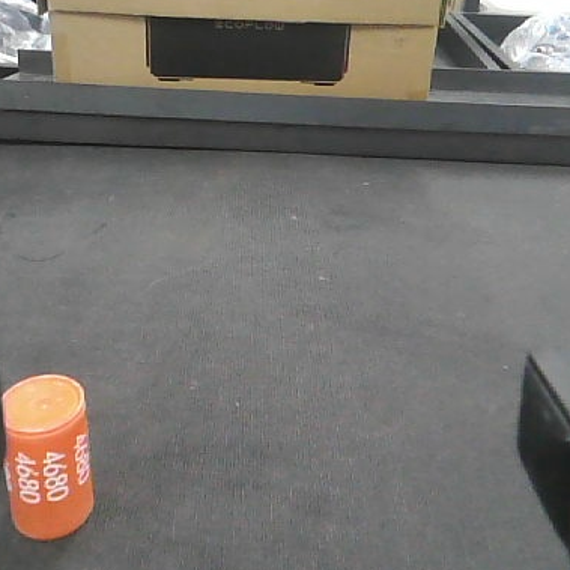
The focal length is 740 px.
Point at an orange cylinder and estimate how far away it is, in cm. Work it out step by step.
Position in the image: (47, 424)
Edge pixels: (40, 376), (53, 538)
Size in pixels = √((53 - 40)² + (538 - 376)²) = 163 px
Physical size ≈ 8.6 cm
Depth = focal length × physical size / size in pixels = 740 × 8.6 / 163 = 39.0 cm
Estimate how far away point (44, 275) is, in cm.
65.1
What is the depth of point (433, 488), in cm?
45.5
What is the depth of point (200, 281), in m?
0.651
